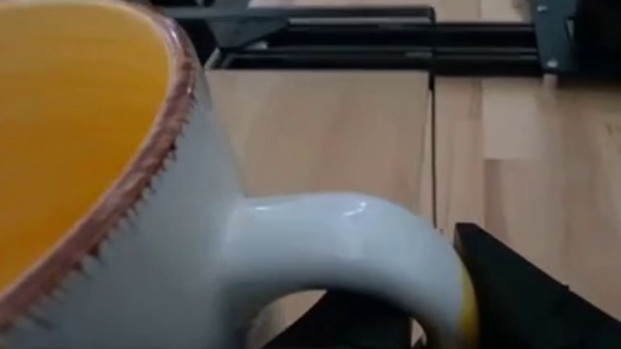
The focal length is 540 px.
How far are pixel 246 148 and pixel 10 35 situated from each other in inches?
14.84

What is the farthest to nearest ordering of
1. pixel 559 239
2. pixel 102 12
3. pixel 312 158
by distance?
pixel 312 158 → pixel 559 239 → pixel 102 12

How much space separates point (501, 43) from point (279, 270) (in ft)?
1.75

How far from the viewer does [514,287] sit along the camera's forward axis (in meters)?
0.07

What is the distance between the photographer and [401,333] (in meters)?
0.07

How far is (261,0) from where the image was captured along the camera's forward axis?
0.72 m

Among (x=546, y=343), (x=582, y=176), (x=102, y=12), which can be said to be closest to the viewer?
(x=546, y=343)

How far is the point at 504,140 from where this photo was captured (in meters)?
0.44

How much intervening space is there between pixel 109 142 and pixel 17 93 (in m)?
0.02

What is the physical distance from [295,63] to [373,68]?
8.5cm

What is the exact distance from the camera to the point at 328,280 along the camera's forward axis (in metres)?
0.07

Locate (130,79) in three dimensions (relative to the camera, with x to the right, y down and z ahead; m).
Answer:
(-0.034, -0.018, 0.108)

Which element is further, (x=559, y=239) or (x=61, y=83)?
(x=559, y=239)

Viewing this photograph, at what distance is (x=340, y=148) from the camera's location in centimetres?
47.0

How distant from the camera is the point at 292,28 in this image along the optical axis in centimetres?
61.7

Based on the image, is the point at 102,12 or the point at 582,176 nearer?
the point at 102,12

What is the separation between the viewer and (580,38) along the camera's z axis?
0.47 meters

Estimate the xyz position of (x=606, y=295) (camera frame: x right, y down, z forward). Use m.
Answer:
(0.188, 0.077, 0.315)

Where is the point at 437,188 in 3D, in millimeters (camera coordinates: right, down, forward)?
(100, 11, 412)

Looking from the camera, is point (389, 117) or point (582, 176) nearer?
point (582, 176)

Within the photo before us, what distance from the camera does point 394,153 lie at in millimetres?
452

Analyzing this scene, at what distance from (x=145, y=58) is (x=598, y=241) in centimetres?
34.3
